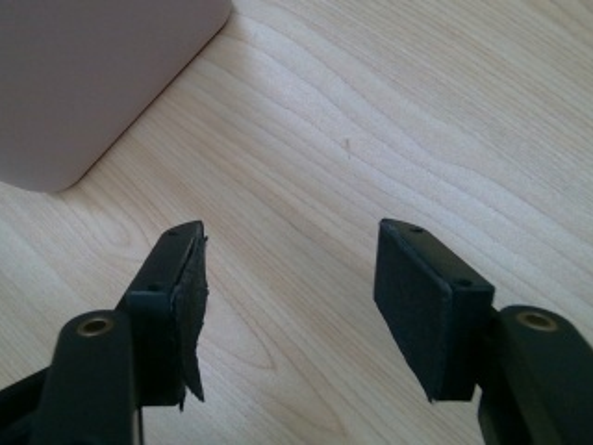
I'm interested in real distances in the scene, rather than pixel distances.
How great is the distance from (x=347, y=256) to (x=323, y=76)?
0.297ft

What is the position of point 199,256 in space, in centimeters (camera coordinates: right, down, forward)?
(-2.3, 0.8, 9.4)

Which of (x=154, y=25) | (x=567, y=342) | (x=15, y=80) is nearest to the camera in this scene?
(x=567, y=342)

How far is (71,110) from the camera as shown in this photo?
6.17 inches

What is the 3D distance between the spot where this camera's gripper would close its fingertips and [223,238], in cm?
8.4

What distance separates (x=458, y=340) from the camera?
0.247 feet

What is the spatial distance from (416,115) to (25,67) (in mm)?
165

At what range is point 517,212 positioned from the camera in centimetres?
19.0

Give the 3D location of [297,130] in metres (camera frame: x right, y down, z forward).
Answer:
(0.000, -0.045, 0.198)

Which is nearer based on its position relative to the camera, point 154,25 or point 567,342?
point 567,342

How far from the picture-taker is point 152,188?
0.640 feet

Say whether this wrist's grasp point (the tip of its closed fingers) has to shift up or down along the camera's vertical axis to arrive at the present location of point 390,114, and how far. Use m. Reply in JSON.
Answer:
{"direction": "up", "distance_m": 0.059}

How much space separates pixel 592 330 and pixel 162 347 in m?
0.19

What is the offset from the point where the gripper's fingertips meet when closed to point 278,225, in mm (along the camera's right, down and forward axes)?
(-7, -5, 78)

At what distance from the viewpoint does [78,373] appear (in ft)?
0.17

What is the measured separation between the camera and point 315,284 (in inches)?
7.31

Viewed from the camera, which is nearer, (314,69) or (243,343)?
(243,343)

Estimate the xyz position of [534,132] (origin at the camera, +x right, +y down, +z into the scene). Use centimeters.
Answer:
(10.9, -4.2, 19.6)

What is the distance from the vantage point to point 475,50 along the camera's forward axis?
20.4 cm

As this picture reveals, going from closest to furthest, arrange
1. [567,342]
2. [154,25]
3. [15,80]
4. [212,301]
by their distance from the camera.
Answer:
[567,342], [15,80], [154,25], [212,301]

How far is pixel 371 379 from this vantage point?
0.18 metres

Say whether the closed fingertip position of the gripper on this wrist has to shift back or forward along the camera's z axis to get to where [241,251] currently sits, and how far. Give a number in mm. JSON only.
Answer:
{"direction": "forward", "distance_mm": 76}

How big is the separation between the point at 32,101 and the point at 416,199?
0.16 metres

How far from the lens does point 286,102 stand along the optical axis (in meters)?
0.20

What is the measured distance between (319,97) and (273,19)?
0.05 metres

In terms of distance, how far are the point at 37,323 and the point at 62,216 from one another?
54 millimetres
